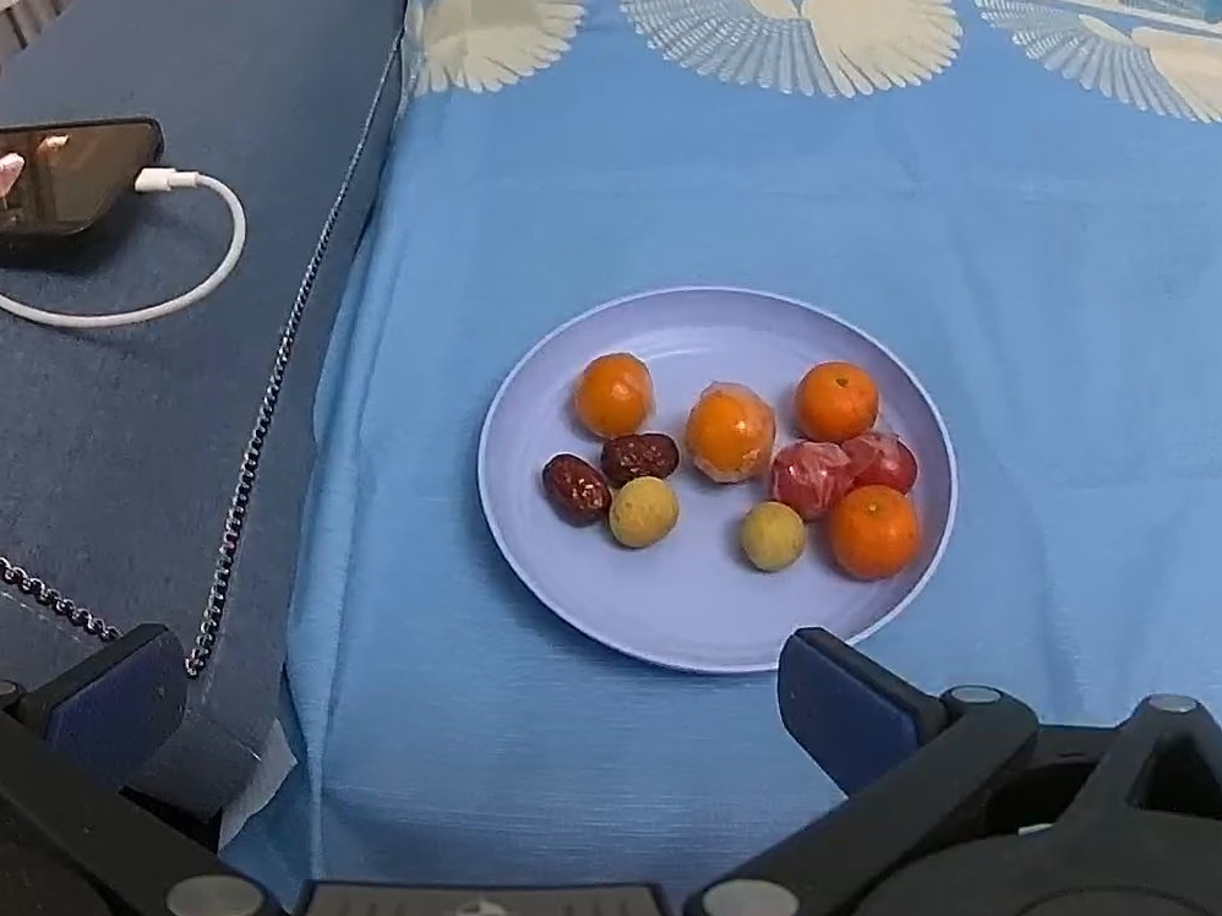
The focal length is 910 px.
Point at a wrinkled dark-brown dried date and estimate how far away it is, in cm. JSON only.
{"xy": [573, 483], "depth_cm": 36.8}
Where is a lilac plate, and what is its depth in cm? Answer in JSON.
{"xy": [675, 604], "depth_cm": 34.6}
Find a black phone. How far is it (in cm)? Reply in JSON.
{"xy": [15, 190], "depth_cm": 30.3}
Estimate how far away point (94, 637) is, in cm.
25.6
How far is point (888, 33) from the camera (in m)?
0.606
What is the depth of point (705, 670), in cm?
31.2
